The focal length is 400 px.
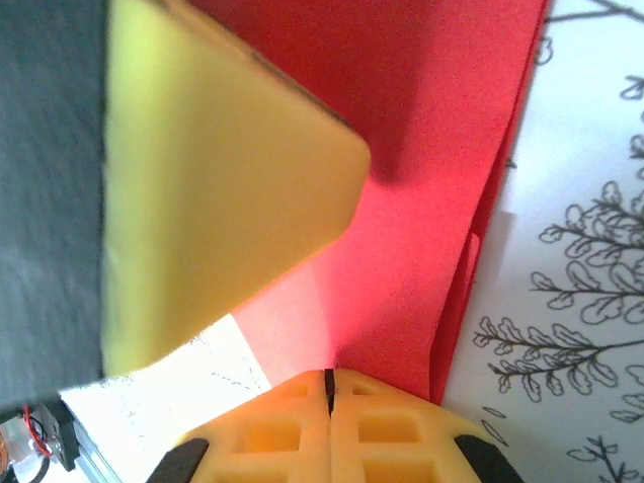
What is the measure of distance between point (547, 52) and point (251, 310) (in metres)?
0.09

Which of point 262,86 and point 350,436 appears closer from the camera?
point 262,86

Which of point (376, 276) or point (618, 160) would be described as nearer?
point (618, 160)

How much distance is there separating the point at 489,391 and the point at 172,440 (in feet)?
0.52

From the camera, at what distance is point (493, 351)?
6.7 centimetres

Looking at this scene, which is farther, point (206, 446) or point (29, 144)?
point (206, 446)

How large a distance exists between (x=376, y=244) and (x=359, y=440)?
34 millimetres

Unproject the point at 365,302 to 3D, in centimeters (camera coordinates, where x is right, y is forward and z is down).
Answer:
(0.9, 8.0, 1.2)

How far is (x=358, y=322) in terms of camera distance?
83 millimetres

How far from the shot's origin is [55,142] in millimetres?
28

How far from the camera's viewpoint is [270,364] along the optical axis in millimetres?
109

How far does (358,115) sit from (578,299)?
4.5 cm

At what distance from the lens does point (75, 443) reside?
0.32m

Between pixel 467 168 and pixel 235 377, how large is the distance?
0.319 feet

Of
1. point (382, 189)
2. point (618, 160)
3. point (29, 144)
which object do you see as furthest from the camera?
point (382, 189)

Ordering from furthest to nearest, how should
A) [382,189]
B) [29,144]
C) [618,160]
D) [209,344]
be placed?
[209,344] → [382,189] → [618,160] → [29,144]

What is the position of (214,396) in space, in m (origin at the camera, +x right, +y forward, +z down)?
(-0.038, 0.138, 0.054)

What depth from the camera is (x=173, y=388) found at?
15.8 centimetres

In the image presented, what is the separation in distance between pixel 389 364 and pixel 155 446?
167 mm

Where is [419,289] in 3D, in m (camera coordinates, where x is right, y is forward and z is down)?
(0.018, 0.071, 0.009)

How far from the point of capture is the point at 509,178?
57 mm

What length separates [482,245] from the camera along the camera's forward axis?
63 mm

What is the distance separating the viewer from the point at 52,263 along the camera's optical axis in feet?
0.11
